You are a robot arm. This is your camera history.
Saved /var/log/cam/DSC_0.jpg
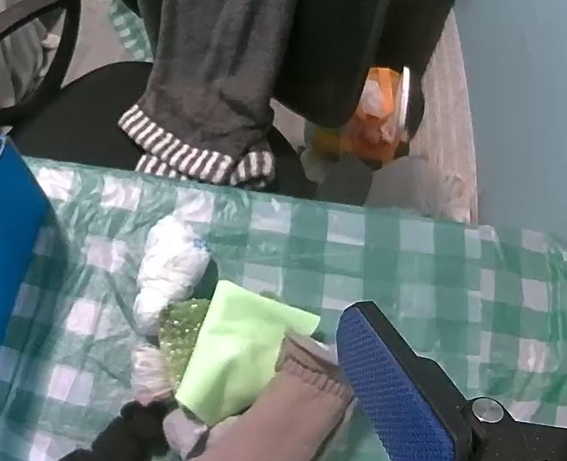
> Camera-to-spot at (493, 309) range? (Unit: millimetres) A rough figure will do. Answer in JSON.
{"result_mm": 426}
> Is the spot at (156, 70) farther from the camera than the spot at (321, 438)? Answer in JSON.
{"result": true}
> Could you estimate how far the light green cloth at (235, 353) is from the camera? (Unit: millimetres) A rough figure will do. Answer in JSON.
{"result_mm": 329}
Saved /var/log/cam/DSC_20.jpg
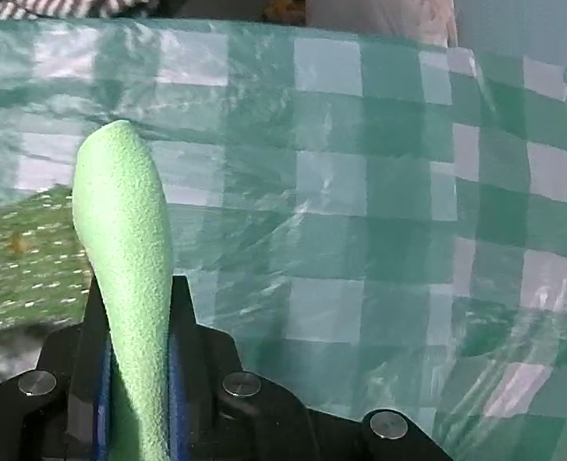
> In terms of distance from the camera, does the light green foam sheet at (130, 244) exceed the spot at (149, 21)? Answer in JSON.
{"result": false}
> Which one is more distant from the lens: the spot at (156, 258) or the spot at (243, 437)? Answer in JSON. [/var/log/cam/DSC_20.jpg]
{"result": "spot at (156, 258)"}
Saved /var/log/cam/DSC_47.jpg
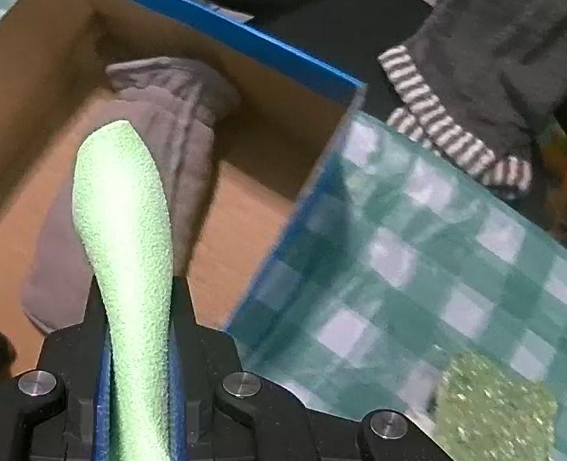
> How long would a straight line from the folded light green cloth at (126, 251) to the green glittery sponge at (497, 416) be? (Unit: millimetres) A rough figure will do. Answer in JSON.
{"result_mm": 271}
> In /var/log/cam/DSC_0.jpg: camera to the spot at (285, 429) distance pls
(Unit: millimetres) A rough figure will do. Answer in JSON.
{"result_mm": 295}
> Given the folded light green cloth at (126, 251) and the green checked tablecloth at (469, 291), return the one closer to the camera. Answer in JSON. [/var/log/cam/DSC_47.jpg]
{"result": "folded light green cloth"}
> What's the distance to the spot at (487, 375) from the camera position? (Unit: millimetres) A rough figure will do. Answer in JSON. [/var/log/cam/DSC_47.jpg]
{"result_mm": 284}
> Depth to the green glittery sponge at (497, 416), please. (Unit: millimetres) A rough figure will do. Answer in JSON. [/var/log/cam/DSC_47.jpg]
{"result_mm": 272}
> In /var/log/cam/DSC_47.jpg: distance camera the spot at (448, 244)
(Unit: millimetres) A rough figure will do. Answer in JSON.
{"result_mm": 338}
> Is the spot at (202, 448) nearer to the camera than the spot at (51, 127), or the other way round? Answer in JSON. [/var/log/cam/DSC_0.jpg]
{"result": "spot at (202, 448)"}
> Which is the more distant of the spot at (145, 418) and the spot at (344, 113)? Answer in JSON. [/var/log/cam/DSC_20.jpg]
{"result": "spot at (344, 113)"}
